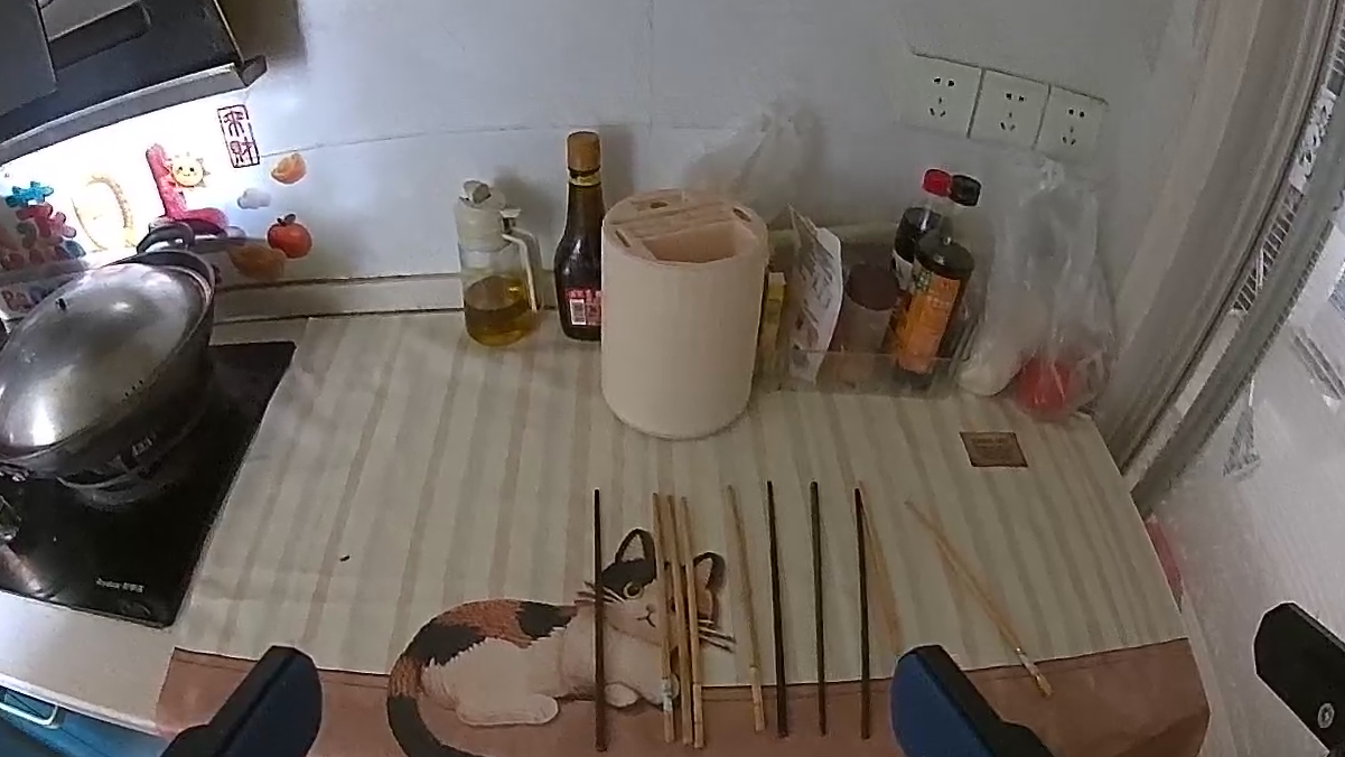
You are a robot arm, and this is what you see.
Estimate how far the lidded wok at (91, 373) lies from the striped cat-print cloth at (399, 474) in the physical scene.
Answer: 33.9 centimeters.
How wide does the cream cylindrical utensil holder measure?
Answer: 14.4 centimeters.
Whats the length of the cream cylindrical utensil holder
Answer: 23.8 centimeters.
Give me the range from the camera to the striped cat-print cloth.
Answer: 65.4 centimeters.
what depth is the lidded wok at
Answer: 53.1 centimeters.
